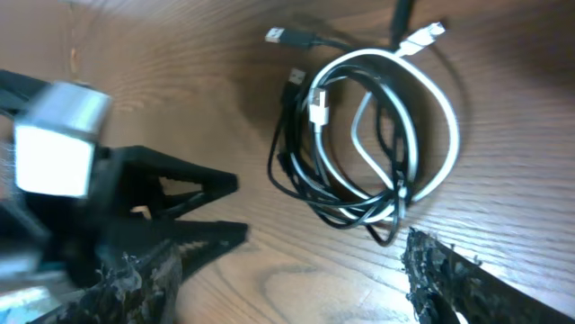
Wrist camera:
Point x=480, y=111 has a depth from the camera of 16.5 centimeters.
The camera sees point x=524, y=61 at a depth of 15.0 centimeters.
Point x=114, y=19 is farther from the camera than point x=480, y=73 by 41.4 centimeters.
